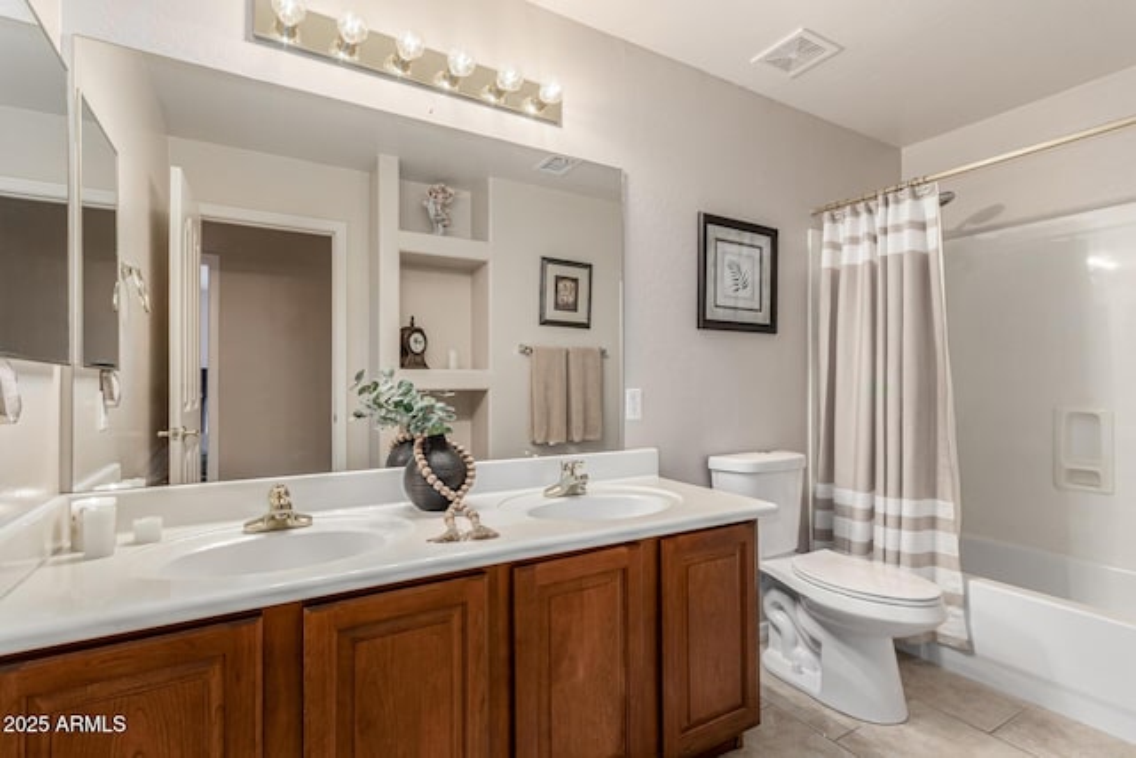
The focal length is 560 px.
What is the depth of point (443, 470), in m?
1.468
